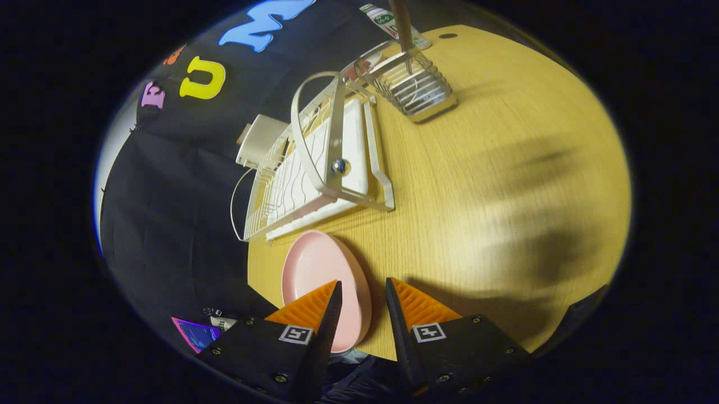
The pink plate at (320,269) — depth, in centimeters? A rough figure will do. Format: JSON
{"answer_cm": 23}
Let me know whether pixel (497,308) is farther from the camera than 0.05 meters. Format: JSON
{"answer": true}
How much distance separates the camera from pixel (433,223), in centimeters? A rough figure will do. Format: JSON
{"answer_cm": 15}
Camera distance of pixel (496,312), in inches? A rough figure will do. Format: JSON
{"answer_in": 3}
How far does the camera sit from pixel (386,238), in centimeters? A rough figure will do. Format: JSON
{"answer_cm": 18}
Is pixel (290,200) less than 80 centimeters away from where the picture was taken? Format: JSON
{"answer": true}
